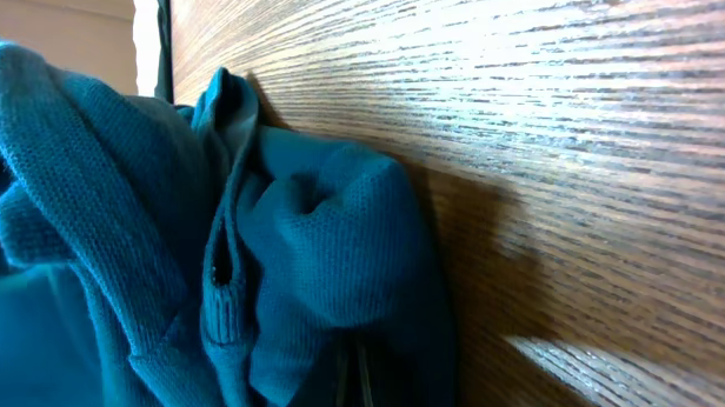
[request] Depth to the point at 131,265, please. Answer in a sentence.
[reply] The camera sees the point at 131,265 at a depth of 3.5 in.
[request] Please tell me the depth of the point at 483,202 as seen from the camera. Answer in a sentence.
[reply] The distance between the lens and the point at 483,202 is 3.2 in.
[request] Camera-to-point at 374,77 range? Answer in a sentence.
[reply] The z-distance from the camera to the point at 374,77 is 4.3 in.
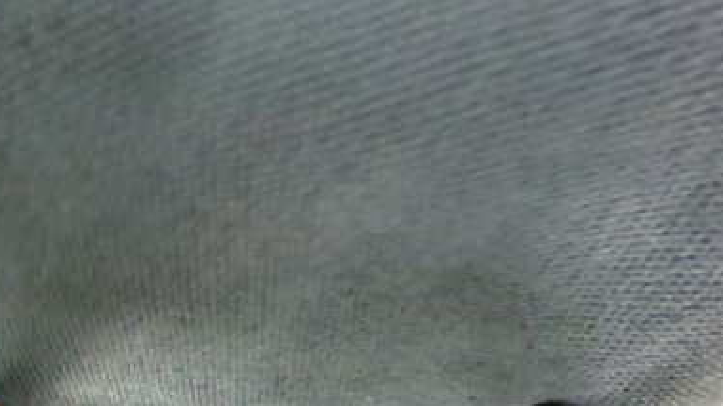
[request] Depth to the point at 353,180, please. Answer in a sentence.
[reply] The camera sees the point at 353,180 at a depth of 2.5 in.
[request] Please tell me the depth of the point at 336,283 as seen from the camera. Answer in a sentence.
[reply] The distance between the lens and the point at 336,283 is 2.9 in.
[request] Camera-to-point at 567,315 range? Answer in a sentence.
[reply] The z-distance from the camera to the point at 567,315 is 3.2 in.
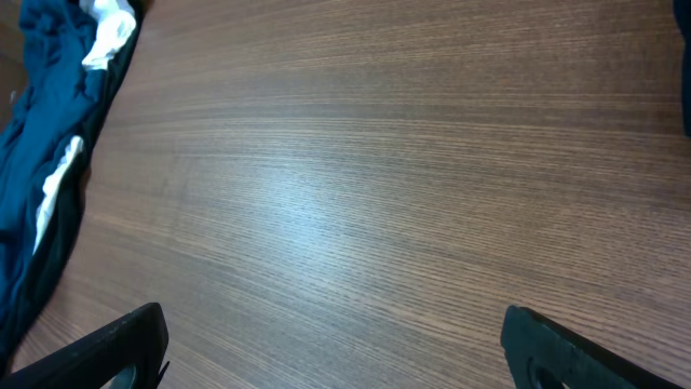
[request] Depth to the point at 247,22, please. Answer in a sentence.
[reply] The camera sees the point at 247,22 at a depth of 16.6 in.
[request] Please tell me the depth of the point at 218,145 as seen from the camera. Answer in a sentence.
[reply] The distance between the lens and the point at 218,145 is 14.9 in.
[request] Camera-to-point at 323,243 range? Answer in a sentence.
[reply] The z-distance from the camera to the point at 323,243 is 11.1 in.
